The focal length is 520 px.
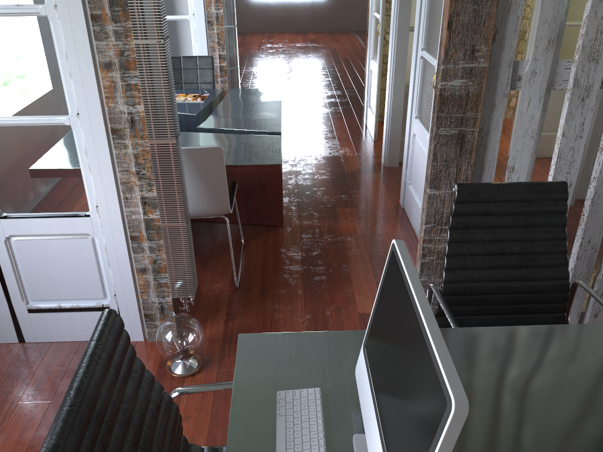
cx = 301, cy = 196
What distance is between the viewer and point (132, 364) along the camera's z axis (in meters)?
1.32

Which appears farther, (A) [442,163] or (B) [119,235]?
(B) [119,235]

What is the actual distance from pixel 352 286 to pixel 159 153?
4.71 feet

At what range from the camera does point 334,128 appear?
18.3 ft

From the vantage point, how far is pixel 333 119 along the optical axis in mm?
5859

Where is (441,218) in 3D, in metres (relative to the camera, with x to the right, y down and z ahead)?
(0.61, 0.09, 2.27)

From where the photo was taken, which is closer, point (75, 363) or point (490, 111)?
point (490, 111)

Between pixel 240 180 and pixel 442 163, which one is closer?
pixel 442 163

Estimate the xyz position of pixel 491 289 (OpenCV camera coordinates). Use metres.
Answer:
(0.72, 0.35, 1.97)

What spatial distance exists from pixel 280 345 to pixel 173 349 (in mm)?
917

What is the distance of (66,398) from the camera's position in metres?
1.03

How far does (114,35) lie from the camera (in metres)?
1.98

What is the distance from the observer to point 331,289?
3.03 meters

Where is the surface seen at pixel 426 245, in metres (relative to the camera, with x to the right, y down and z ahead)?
(0.56, 0.22, 2.33)

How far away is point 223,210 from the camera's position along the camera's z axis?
9.30 ft

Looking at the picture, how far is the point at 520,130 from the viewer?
2.15 metres

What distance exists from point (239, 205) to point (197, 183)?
990 mm

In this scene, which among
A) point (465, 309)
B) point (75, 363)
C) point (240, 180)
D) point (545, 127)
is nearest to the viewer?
point (465, 309)

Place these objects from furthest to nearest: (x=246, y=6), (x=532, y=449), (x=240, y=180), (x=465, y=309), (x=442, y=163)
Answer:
(x=246, y=6)
(x=240, y=180)
(x=442, y=163)
(x=465, y=309)
(x=532, y=449)

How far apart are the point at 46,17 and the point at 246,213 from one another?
1977 mm

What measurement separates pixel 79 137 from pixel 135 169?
0.26m

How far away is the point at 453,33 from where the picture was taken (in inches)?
75.8

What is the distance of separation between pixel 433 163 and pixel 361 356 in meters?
1.07
